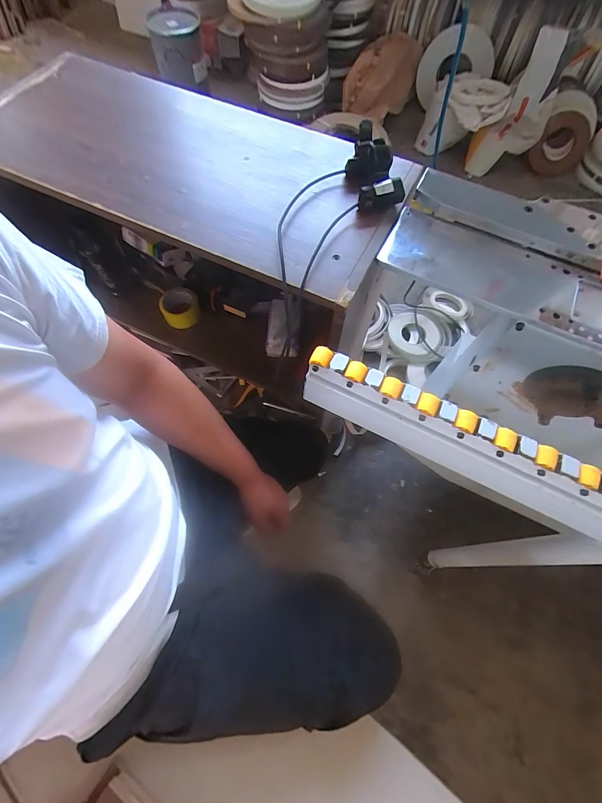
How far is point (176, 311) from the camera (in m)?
0.92
